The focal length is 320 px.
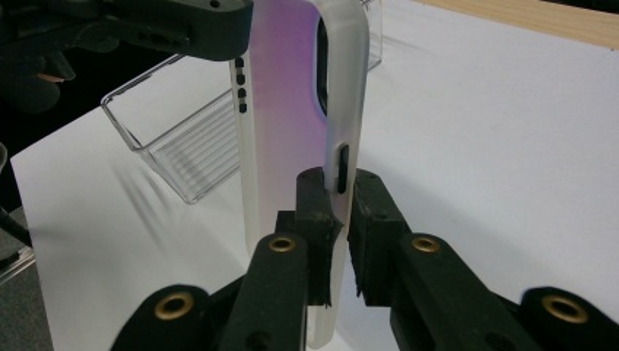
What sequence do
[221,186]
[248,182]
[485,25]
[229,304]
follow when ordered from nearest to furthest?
[229,304]
[248,182]
[221,186]
[485,25]

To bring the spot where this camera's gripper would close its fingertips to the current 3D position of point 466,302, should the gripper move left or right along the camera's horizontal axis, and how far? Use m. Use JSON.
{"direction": "right", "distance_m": 0.018}

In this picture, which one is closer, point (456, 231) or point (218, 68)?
point (456, 231)

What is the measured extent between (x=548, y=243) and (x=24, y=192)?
468 mm

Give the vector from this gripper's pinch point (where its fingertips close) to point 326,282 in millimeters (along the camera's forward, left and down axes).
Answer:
(-34, 5, 20)

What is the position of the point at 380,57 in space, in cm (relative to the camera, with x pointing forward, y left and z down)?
(34.0, -7.7, -12.6)

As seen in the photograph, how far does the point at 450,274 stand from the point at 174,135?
215 millimetres

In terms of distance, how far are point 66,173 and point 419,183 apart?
35.5cm

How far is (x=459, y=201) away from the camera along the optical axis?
225 mm

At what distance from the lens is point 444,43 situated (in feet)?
1.116

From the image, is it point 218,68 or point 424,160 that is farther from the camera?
point 218,68

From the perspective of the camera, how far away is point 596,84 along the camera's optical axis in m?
0.264

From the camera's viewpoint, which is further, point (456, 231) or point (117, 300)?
point (117, 300)

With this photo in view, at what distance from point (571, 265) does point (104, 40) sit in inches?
9.98

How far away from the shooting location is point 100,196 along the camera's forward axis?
303mm

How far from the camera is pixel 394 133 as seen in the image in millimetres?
275

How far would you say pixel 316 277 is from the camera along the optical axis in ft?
0.253

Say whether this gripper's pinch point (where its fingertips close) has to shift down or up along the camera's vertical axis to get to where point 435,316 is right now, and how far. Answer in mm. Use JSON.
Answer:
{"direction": "down", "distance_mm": 17}

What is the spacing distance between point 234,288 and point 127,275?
0.731 ft

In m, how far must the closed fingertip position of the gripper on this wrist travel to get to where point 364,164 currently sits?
0.156

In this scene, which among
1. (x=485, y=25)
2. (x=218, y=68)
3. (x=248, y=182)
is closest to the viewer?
(x=248, y=182)

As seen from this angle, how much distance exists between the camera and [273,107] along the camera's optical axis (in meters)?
0.116

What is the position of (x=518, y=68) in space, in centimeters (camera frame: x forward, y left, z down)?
(29.4, -19.6, -10.0)

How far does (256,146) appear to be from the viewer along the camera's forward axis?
0.132 metres

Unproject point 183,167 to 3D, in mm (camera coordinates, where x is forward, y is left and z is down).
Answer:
(301, 119, -7)

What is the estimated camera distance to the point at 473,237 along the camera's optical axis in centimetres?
20.7

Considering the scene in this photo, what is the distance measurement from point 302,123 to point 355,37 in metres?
0.051
